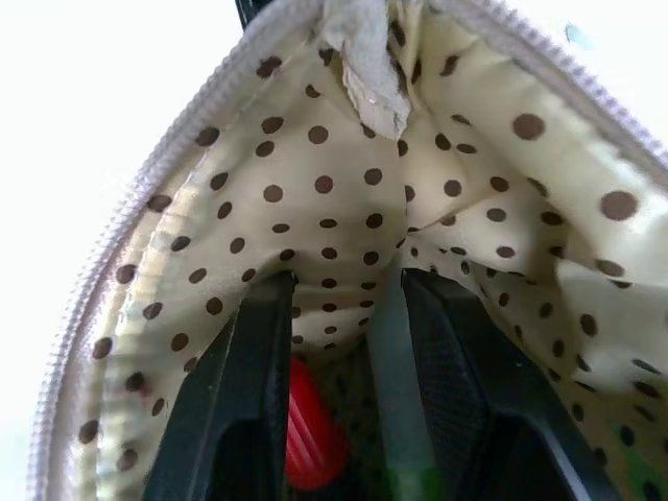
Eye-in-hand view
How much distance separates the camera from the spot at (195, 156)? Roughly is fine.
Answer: around 7 centimetres
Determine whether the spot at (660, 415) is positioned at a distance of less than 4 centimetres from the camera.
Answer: nope
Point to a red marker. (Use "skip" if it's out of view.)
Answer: (310, 427)
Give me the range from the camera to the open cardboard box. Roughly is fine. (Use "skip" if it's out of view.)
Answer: skip
